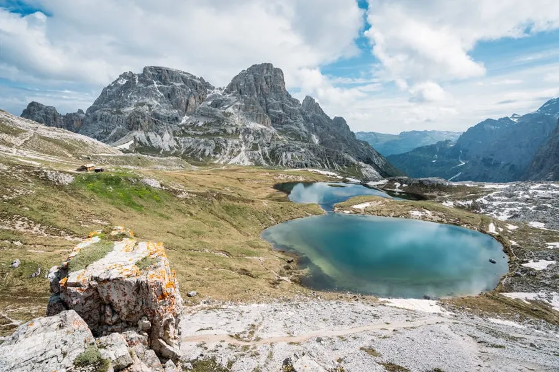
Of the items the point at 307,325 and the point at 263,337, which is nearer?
the point at 263,337

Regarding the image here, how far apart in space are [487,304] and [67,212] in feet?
278

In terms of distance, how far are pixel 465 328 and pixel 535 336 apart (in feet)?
37.7

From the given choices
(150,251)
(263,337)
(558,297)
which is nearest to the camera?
(150,251)

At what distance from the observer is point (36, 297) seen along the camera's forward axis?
2673 cm

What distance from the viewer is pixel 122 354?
1295 centimetres

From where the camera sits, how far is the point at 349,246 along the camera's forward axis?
240 feet

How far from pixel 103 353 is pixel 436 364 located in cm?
2800

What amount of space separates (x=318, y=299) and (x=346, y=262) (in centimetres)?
2152

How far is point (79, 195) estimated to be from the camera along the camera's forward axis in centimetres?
5859

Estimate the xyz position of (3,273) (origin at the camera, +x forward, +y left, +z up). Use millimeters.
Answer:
(28406, 31452, -10012)

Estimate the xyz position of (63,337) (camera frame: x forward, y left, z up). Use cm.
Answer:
(1247, 1082, -759)

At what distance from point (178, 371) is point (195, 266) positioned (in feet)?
104

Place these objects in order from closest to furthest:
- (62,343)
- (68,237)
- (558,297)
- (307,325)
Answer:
(62,343) → (307,325) → (68,237) → (558,297)

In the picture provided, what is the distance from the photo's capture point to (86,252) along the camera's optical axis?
17562 millimetres

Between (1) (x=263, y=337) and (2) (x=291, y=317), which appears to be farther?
(2) (x=291, y=317)

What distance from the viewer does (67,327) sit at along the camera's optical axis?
13.1m

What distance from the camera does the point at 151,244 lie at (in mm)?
20078

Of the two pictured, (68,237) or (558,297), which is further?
(558,297)

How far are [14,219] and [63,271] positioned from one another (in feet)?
130

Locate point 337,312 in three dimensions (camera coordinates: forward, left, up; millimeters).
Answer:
(37156, -8654, -18927)

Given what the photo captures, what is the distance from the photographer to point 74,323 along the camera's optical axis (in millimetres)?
13359

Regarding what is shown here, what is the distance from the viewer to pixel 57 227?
4416 centimetres
